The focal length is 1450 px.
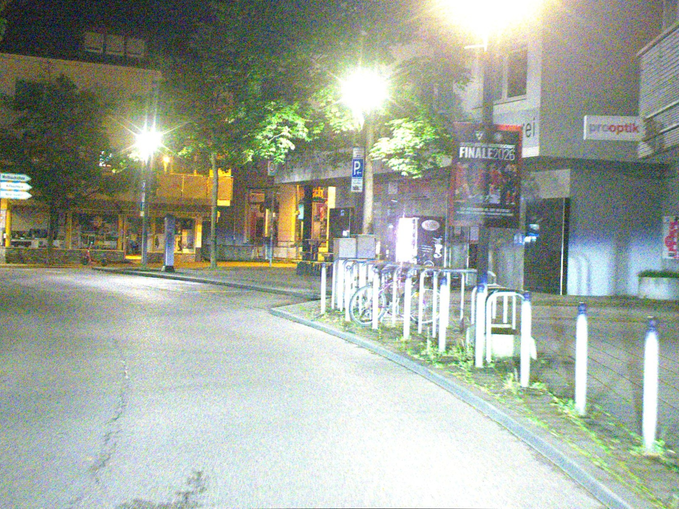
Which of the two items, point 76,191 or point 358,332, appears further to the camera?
point 76,191

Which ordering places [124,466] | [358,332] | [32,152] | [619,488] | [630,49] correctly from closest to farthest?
1. [619,488]
2. [124,466]
3. [358,332]
4. [630,49]
5. [32,152]

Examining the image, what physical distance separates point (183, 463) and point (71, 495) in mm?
1397

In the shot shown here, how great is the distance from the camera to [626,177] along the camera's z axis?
34.8 meters

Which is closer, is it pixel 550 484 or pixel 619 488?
pixel 619 488

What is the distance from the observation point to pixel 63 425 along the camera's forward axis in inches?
459

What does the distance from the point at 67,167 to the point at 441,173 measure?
26820mm

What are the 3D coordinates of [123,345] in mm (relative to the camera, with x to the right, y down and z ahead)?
(-2920, 1223, 19703)

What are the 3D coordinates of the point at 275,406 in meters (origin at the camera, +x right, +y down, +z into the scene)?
(-0.57, 1.36, 13.13)

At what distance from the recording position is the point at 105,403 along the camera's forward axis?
1312 centimetres

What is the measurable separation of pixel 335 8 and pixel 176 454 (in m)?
24.9

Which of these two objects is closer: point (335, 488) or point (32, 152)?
point (335, 488)

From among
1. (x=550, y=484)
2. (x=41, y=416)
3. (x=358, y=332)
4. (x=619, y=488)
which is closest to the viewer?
(x=619, y=488)

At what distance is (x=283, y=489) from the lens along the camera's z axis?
8.93m

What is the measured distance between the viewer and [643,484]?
860cm

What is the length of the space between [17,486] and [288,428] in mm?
3144

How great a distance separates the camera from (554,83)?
33881mm

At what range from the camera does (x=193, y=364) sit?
17.1 meters

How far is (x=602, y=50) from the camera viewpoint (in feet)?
112

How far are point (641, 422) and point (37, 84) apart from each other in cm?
6407

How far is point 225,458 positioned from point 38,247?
6051 cm

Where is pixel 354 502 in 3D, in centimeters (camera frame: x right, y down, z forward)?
(9, 145, 854)

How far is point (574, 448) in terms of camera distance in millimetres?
10096
